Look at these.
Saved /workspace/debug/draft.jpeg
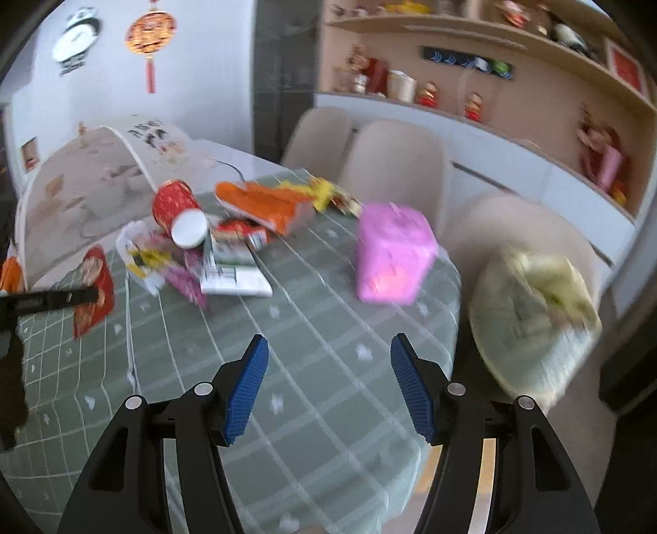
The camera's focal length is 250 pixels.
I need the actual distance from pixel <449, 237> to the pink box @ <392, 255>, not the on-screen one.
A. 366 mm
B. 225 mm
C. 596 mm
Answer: B.
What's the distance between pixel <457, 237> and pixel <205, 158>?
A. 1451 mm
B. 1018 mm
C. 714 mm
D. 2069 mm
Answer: C.
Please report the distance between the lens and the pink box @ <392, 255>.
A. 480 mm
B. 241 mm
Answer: B.
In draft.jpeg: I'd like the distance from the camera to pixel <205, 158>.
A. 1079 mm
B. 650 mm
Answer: B.
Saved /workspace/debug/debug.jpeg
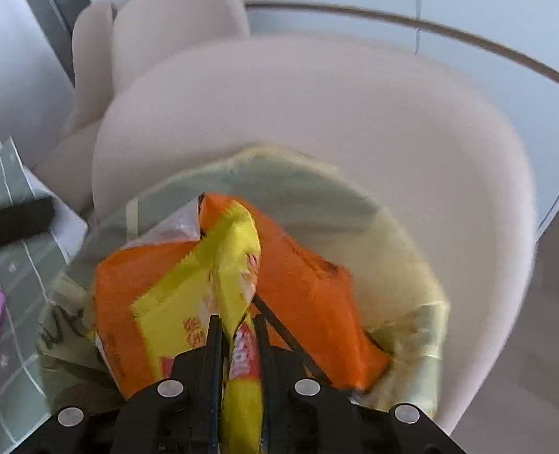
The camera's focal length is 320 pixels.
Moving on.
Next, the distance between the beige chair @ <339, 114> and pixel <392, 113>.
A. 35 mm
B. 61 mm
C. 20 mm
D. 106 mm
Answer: A.
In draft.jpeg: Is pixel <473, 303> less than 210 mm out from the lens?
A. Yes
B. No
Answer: B.
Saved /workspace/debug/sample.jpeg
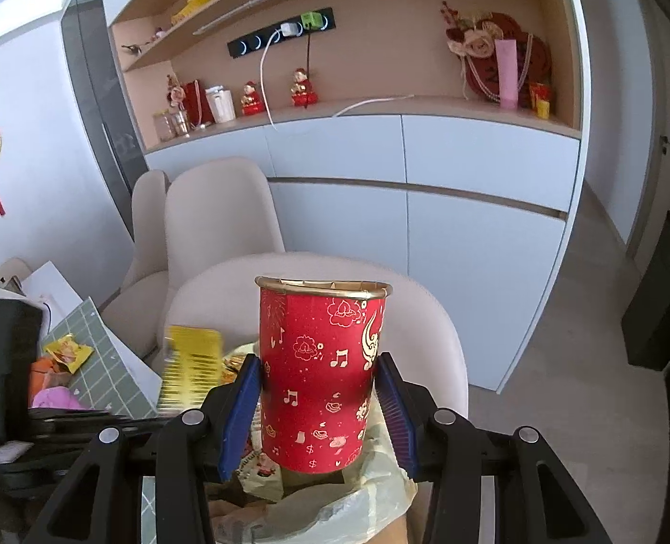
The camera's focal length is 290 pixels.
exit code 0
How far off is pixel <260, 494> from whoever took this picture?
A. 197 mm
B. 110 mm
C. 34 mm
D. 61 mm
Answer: A.
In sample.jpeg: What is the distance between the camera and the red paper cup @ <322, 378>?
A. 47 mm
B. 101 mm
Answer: B.
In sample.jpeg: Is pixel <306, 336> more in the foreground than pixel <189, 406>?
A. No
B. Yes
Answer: B.
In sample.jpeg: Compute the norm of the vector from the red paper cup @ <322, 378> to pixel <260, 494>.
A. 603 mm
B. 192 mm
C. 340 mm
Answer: B.
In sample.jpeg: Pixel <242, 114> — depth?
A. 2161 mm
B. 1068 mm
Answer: B.
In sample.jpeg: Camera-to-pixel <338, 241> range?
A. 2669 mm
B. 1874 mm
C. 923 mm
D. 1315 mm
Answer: C.
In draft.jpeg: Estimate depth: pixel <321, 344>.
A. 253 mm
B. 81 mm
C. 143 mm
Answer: A.
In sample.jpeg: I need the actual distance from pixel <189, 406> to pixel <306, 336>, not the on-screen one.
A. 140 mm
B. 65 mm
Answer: A.
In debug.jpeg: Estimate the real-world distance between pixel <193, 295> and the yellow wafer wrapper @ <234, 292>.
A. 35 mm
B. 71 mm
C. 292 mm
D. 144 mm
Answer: A.
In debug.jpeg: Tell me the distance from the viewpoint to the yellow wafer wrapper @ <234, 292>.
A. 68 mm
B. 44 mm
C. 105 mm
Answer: C.
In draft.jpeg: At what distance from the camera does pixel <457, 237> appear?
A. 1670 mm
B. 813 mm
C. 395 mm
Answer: C.
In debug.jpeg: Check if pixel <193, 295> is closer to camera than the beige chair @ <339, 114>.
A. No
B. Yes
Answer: B.
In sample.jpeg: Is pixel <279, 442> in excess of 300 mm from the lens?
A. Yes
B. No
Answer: B.
